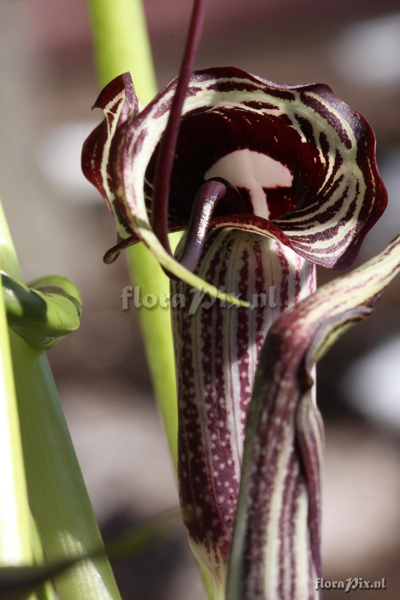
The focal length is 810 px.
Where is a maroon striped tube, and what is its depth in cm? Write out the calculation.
Position in the image: (224, 376)
Edges: (218, 592), (245, 232)
Apparent span = √((245 − 218)² + (592 − 232)²) = 361 px
Actual span ≈ 6.5 cm
Distance from the camera = focal length × actual span / apparent span = 810 × 6.5 / 361 = 14.6 cm
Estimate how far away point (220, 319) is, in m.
0.146
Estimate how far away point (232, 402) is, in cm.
14.3
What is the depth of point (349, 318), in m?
0.118
